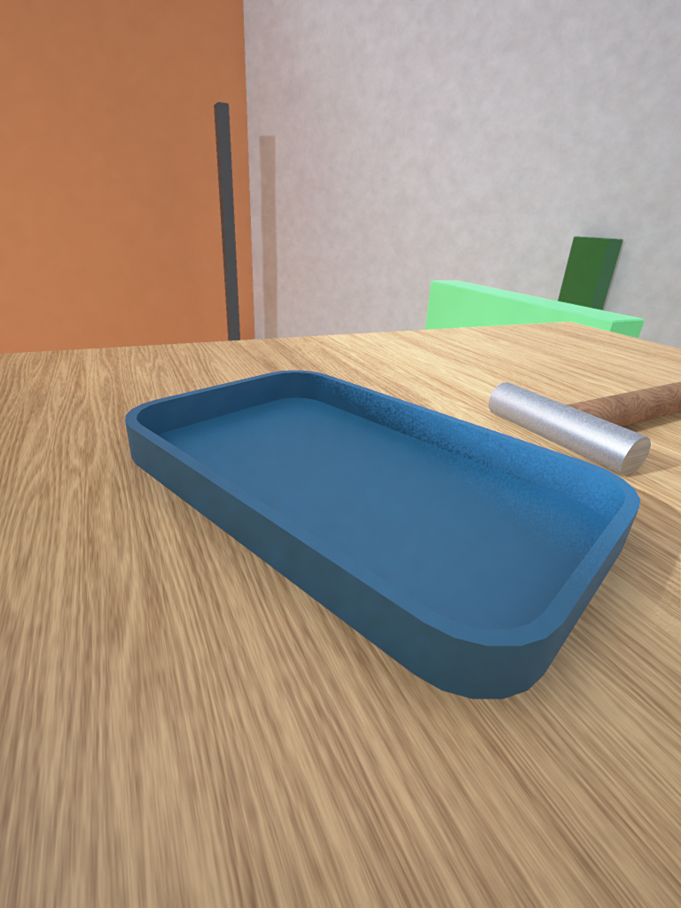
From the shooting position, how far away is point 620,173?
93.44 inches

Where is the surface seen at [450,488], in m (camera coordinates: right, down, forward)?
(0.061, 0.019, 0.258)

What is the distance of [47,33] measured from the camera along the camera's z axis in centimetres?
205.9

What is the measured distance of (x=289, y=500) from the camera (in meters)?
0.239

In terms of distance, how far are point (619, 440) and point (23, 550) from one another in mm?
320

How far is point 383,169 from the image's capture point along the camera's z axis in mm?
2908

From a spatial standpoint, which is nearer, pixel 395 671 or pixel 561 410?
pixel 395 671

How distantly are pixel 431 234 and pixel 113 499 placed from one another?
10.183ft

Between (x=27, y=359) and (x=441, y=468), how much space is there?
0.407m

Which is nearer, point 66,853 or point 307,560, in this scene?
point 66,853

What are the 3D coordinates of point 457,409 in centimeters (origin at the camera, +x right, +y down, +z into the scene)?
(9.6, -3.7, 37.9)

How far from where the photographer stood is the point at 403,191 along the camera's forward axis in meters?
2.902

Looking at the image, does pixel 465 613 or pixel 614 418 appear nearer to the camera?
pixel 465 613

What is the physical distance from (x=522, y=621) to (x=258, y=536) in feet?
0.359

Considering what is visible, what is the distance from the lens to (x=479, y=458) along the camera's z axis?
0.940 ft

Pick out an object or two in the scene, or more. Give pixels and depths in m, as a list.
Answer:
- hammer (588, 428): 0.296 m

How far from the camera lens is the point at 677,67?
2.138 m

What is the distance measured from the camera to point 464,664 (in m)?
0.142
